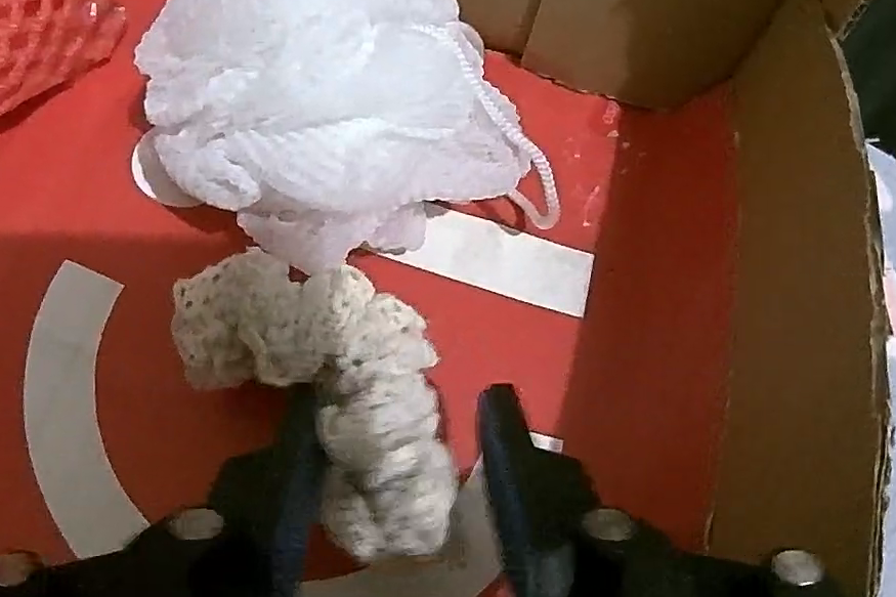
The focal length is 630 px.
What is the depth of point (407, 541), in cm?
11.3
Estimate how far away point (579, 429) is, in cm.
15.0
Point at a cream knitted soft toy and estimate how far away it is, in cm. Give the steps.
Pixel: (245, 322)
Endpoints: (225, 260), (451, 510)
Apparent size = sqrt((451 - 225)**2 + (510 - 260)**2) = 337 px
Actual size ~ 6.9 cm
Distance from the camera = focal length * actual size / apparent size = 630 * 6.9 / 337 = 12.9 cm
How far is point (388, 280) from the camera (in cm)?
16.7
